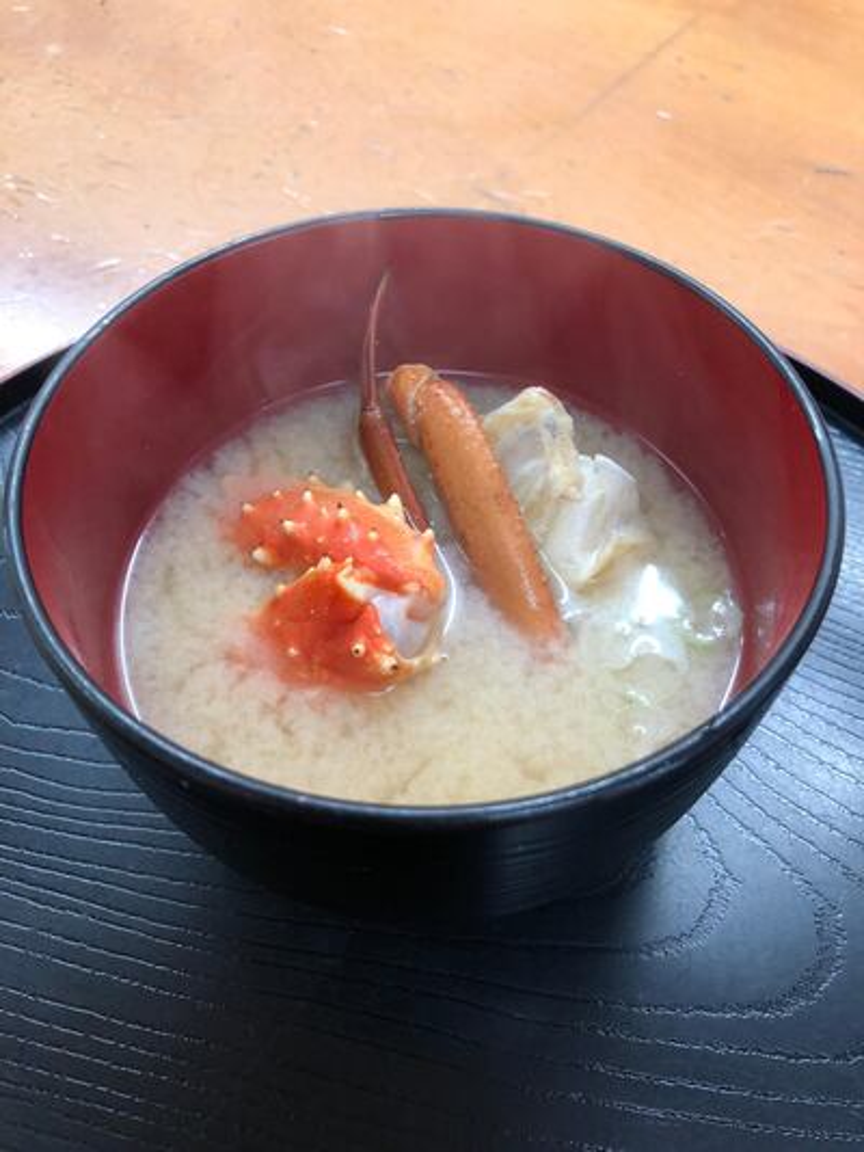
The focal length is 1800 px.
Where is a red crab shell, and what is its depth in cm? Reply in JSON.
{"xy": [338, 582], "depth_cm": 23.8}
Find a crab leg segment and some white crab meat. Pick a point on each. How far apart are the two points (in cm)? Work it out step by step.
Crab leg segment: pixel (476, 498), depth ≈ 25.9 cm
White crab meat: pixel (564, 489), depth ≈ 25.6 cm
Offset in the image plane ≈ 1.3 cm
Depth offset = 25.9 − 25.6 = 0.3 cm
Total distance = √(offset in the image plane² + depth offset²) = √(1.3² + 0.3²) = 1.3 cm
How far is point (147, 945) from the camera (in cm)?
22.6
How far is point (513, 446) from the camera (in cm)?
26.3
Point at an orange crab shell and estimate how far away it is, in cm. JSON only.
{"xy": [342, 537], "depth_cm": 24.8}
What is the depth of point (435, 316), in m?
0.276
